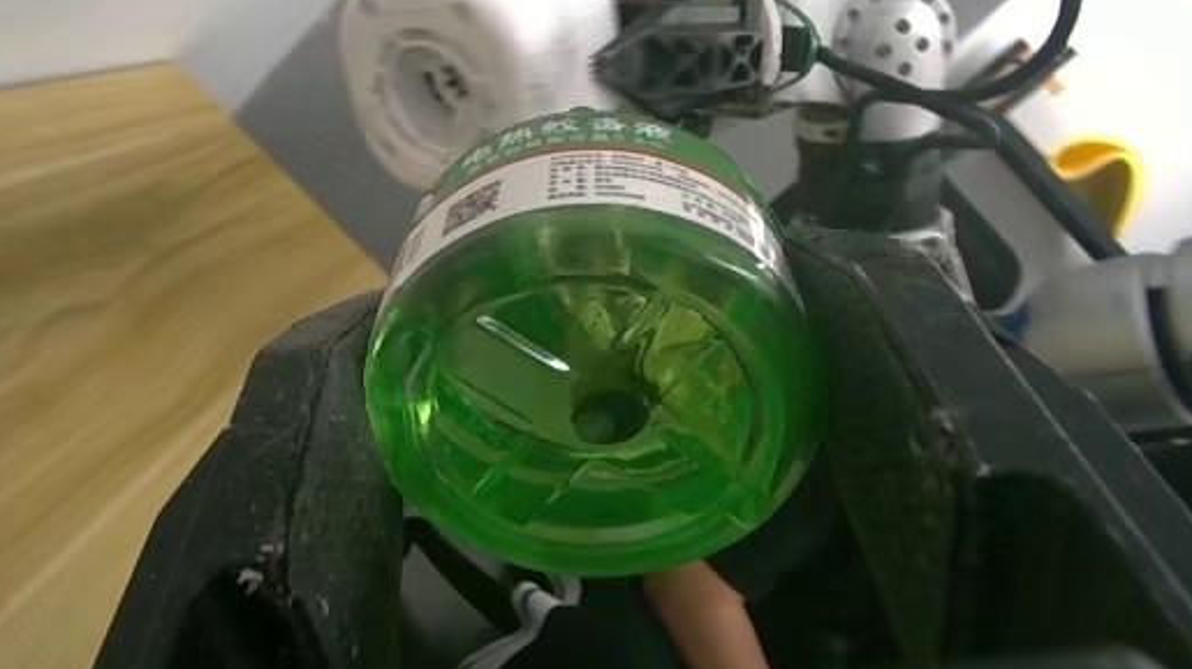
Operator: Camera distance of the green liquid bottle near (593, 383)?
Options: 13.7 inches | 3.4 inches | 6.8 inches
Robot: 3.4 inches
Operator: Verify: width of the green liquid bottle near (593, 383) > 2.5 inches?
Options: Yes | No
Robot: No
